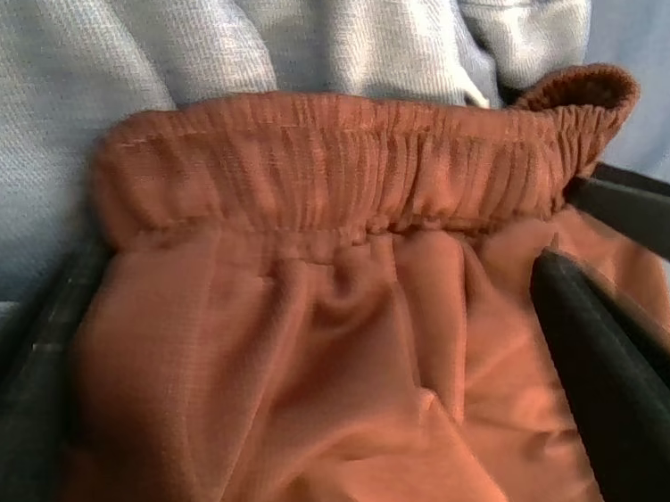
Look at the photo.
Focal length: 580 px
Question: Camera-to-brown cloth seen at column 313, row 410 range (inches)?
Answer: 4.8 in.

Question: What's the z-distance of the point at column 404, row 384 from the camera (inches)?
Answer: 5.2 in.

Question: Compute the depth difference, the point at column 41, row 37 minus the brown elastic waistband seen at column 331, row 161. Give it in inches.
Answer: -1.1 in.

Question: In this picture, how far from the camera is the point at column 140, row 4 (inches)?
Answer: 4.4 in.

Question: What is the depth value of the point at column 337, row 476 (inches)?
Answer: 4.9 in.

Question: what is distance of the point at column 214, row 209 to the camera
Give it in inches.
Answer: 4.8 in.

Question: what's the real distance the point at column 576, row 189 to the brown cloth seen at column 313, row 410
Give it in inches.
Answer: 6.2 in.

